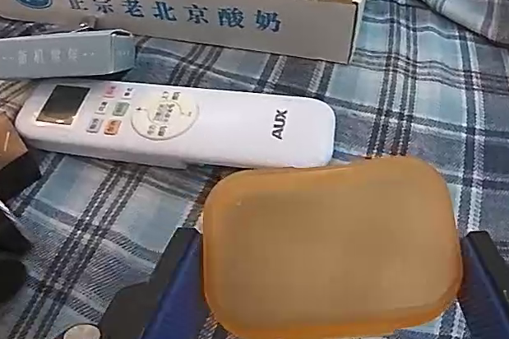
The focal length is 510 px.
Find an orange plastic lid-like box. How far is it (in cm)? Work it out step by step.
Pixel: (340, 251)
Edges: (203, 263), (458, 239)
Size in pixels = √((458 − 203)² + (263 − 239)²) = 256 px
Physical size ≈ 5.8 cm
Distance = focal length × physical size ÷ size in pixels = 510 × 5.8 ÷ 256 = 11.6 cm
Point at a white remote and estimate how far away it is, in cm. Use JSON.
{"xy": [93, 118], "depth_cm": 20.3}
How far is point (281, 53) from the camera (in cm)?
26.2
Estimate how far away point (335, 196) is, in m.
0.113
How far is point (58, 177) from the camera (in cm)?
19.8
